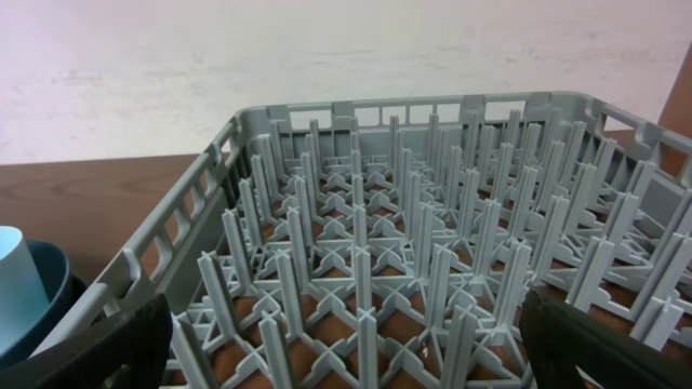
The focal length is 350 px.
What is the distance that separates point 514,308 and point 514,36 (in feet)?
1.50

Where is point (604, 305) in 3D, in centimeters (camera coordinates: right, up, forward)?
(20.9, -9.0, 27.7)

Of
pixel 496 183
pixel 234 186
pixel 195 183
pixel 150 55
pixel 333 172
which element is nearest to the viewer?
pixel 195 183

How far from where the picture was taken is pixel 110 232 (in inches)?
16.78

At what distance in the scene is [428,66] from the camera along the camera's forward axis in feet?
1.83

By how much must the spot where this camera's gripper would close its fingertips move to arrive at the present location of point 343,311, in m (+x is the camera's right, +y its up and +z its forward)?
(0.001, -0.061, 0.189)

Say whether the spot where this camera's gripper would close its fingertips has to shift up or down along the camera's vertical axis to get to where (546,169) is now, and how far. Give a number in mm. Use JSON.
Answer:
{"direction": "up", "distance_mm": 62}

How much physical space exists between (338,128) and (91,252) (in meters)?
0.34

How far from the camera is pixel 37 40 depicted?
53.0 cm

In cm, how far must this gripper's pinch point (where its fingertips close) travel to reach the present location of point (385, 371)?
18.3

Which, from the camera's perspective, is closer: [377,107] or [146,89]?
[377,107]

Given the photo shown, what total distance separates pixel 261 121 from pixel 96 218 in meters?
0.25

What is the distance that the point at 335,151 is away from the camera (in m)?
0.52

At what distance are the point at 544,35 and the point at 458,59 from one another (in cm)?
13.4

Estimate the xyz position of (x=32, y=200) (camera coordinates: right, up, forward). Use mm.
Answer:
(-452, -11, 507)

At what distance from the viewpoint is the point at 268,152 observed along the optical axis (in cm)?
46.1

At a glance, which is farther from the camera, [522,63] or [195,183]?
[522,63]

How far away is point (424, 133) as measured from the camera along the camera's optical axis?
1.654 ft

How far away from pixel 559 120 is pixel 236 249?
47.2cm

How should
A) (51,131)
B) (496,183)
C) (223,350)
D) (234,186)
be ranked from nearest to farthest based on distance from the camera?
(223,350) → (496,183) → (234,186) → (51,131)

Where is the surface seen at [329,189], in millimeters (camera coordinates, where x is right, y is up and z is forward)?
(-18, 4, 459)

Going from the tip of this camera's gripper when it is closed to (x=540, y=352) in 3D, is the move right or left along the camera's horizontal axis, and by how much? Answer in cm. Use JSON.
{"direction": "right", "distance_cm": 4.8}

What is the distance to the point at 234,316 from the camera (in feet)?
0.87

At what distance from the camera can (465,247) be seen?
0.34m

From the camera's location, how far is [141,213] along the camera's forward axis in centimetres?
46.2

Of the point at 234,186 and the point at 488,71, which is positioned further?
the point at 488,71

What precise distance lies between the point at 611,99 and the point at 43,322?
31.45 inches
